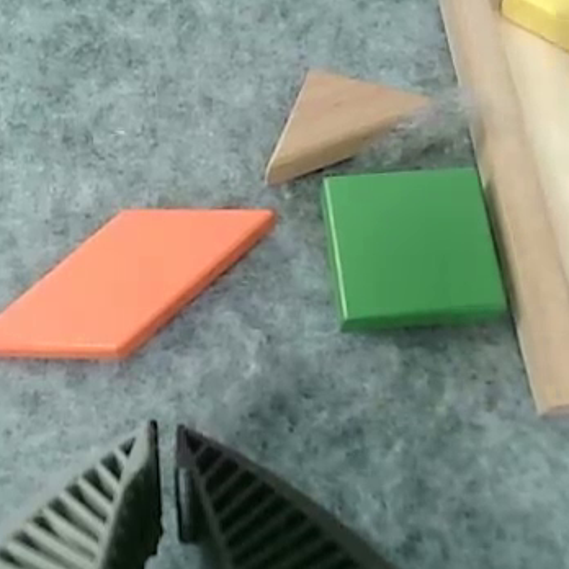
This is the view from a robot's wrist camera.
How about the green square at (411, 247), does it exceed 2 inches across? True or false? false
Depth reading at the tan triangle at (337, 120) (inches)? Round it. The distance from the camera to the tan triangle at (337, 120) comes out to 7 inches.
